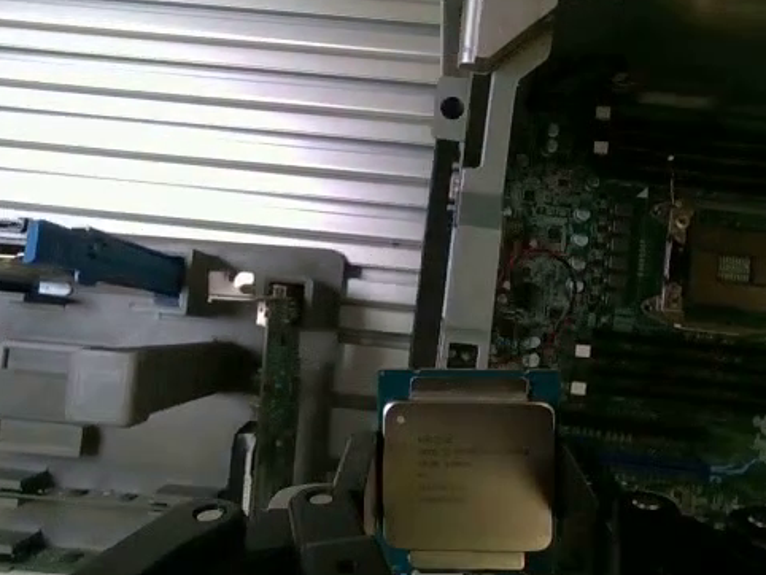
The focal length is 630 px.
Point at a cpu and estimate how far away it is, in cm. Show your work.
Position in the image: (464, 480)
Edge pixels: (468, 370), (468, 569)
Size in pixels = 569 - 370 = 199 px
Real size: about 4.4 cm
Depth = focal length * real size / size in pixels = 630 * 4.4 / 199 = 13.9 cm
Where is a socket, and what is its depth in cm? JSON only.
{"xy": [731, 270], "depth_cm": 36.1}
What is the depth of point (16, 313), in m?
0.381
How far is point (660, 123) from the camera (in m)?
0.372
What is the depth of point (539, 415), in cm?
14.2
